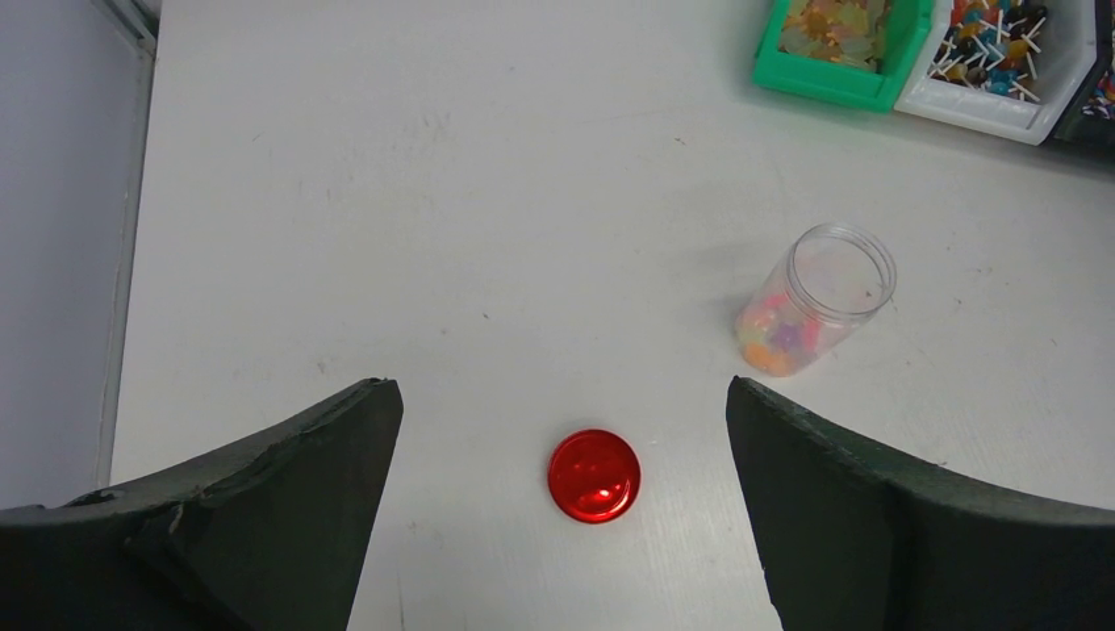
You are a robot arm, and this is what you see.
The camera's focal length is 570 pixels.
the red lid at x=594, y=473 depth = 39.6 centimetres
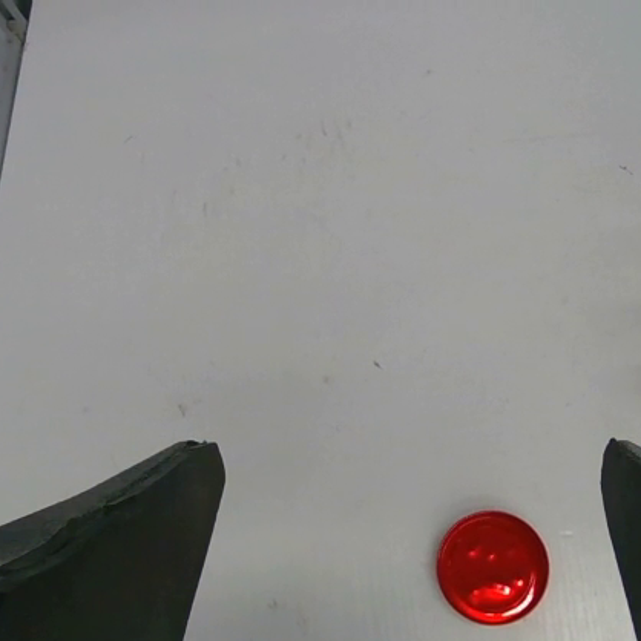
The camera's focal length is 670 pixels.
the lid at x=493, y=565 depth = 38.3 centimetres
